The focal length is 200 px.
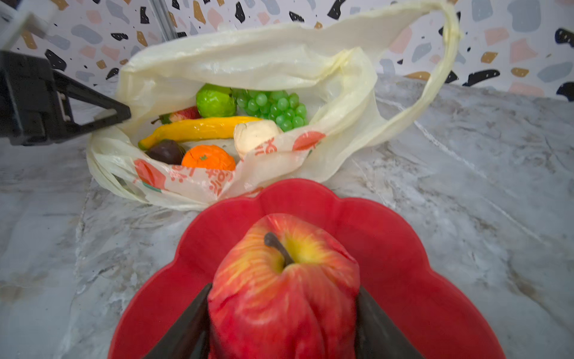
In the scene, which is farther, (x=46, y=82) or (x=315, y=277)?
(x=46, y=82)

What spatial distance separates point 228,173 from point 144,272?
13.5 cm

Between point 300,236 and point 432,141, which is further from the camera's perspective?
point 432,141

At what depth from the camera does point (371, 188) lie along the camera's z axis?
269 millimetres

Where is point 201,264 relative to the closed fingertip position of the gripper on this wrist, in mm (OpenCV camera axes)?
(-77, 24, 94)

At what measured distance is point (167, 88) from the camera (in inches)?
11.55

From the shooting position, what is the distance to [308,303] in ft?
0.22

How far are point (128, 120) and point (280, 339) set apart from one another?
32.0 cm

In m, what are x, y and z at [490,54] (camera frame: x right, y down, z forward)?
(0.403, -0.224, 0.389)

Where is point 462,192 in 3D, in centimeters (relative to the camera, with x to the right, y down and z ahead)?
(22.8, 1.7, 25.5)

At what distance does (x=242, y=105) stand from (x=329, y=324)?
32.4cm

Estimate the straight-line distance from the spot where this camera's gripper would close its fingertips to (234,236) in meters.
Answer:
0.12

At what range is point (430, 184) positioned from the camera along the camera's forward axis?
0.27 meters

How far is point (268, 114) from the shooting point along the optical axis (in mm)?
340

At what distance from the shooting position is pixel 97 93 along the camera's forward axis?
23.8cm

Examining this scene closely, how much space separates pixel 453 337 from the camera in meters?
0.14

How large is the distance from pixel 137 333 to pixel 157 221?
134mm

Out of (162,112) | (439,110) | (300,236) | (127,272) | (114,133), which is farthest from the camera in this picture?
(439,110)

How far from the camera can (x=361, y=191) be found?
10.51 inches

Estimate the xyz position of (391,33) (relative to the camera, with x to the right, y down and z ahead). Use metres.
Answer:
(0.115, -0.143, 0.214)

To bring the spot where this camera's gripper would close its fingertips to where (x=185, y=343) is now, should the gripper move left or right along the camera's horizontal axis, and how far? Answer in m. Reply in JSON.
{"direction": "left", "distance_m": 0.033}

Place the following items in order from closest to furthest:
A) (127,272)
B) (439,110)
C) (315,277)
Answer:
(315,277), (127,272), (439,110)

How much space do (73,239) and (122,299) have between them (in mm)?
114

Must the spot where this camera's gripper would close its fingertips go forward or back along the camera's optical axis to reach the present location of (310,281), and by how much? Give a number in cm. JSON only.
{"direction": "back", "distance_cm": 2.3}

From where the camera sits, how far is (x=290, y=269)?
0.08 metres

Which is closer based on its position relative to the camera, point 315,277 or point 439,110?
point 315,277

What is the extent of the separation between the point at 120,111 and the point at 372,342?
1.097ft
